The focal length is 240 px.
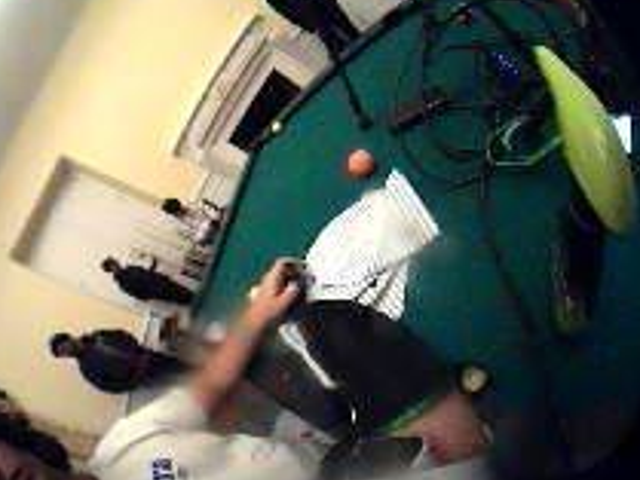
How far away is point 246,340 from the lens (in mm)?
458

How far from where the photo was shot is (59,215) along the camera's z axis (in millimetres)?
1762

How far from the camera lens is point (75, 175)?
1.98 meters

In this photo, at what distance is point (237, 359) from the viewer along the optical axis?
0.45m

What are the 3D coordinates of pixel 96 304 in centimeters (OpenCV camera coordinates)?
(-241.6, 69.4, 179.6)

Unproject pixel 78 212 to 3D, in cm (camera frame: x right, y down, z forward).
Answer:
(-292.1, -41.2, 194.6)

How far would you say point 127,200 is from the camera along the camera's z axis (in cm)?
242.6

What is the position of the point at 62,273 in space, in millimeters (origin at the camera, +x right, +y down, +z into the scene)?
(-2856, 341, 1646)

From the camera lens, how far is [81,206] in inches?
78.11

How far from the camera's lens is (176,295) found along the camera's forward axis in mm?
2248

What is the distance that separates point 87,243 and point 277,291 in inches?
119.70

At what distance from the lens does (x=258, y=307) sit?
0.47 metres

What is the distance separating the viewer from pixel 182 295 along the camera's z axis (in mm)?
2315
